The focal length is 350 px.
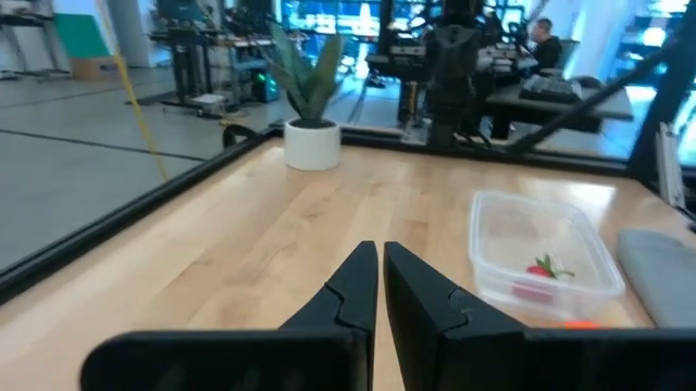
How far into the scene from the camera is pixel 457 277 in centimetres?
35.8

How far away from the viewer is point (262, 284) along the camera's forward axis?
0.336 m

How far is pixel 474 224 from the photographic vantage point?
362 mm

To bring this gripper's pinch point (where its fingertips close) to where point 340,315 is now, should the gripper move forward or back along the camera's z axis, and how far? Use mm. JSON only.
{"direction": "back", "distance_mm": 47}

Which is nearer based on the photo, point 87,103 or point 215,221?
point 215,221

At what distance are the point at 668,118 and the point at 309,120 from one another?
0.608 metres

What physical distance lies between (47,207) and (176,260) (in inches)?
88.72

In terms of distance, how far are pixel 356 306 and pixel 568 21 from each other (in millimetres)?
4750

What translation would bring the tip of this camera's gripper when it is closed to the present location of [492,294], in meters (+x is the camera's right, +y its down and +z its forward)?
(0.120, 0.069, 0.213)

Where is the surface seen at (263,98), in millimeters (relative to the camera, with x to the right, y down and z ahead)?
(-1086, -1257, 4389)

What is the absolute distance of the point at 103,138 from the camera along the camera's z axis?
3.133m

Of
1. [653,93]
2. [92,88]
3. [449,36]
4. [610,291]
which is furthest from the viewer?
[92,88]

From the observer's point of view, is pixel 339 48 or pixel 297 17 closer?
pixel 339 48

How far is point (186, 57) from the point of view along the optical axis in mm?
3807

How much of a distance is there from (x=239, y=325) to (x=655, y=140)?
72.5cm

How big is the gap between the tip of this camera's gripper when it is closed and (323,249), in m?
0.290

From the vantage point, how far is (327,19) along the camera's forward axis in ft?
13.055

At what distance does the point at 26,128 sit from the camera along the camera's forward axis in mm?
3287

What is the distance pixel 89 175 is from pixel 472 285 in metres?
2.834

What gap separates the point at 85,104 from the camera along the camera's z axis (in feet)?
13.773

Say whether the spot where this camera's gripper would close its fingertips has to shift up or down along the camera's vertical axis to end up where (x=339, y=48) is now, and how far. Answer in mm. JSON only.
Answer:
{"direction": "up", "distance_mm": 239}

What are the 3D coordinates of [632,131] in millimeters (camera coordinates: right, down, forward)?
(520, -124, 644)

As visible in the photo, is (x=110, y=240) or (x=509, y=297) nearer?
(x=509, y=297)

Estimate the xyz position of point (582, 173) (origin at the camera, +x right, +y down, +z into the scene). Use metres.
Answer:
(0.431, -0.048, 0.650)

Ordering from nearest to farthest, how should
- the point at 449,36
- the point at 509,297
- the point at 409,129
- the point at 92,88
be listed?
1. the point at 509,297
2. the point at 449,36
3. the point at 409,129
4. the point at 92,88

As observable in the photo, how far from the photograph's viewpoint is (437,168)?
63.4 centimetres

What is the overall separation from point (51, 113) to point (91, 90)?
115.5 cm
